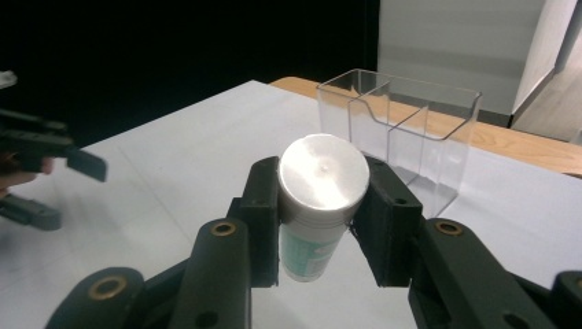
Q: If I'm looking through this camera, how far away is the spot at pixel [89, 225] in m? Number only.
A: 0.323
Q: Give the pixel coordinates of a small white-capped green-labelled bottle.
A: [316, 206]
